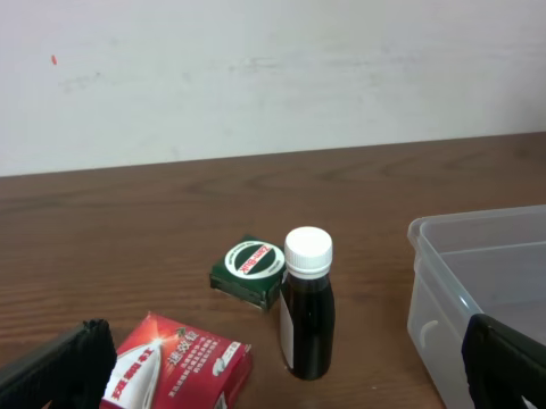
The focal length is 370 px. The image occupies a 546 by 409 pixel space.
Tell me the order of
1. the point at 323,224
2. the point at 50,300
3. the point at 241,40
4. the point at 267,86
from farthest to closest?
the point at 267,86
the point at 241,40
the point at 323,224
the point at 50,300

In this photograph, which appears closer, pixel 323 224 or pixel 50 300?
pixel 50 300

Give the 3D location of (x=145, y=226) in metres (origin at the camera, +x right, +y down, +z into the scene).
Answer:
(-0.155, 0.027, 0.452)

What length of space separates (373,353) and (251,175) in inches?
13.30

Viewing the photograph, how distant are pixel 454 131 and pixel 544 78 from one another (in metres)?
0.168

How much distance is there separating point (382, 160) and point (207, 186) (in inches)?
11.05

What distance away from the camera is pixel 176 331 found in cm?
26.9

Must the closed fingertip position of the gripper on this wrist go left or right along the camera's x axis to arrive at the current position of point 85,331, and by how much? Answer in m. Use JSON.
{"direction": "left", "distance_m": 0.044}

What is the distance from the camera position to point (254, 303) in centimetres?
33.2

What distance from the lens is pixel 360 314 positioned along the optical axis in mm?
321

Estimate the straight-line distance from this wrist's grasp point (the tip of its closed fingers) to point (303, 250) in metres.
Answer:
0.129

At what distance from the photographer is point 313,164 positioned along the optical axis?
0.589 meters

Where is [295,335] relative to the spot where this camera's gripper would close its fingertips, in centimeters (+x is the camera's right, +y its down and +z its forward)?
(1.4, 5.4, 15.2)

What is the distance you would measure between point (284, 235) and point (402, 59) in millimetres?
345

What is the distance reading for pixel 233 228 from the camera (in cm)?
44.2

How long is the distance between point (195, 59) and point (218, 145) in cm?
13.5

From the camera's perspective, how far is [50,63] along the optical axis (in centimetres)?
50.7

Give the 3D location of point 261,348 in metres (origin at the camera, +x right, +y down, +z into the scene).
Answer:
(-0.009, 0.115, 0.295)

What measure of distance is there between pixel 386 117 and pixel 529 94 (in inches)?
10.21

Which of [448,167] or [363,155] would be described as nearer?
[448,167]

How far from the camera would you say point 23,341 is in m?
0.310

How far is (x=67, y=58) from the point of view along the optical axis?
1.663 ft

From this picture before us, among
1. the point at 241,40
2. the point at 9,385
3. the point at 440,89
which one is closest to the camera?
the point at 9,385

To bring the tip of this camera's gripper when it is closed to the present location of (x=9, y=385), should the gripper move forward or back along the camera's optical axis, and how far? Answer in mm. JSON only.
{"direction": "back", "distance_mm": 33}

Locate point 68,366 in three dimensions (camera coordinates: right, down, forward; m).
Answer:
(-0.043, 0.034, 0.077)

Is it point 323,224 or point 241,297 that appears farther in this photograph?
point 323,224

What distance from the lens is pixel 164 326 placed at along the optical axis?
0.273 m
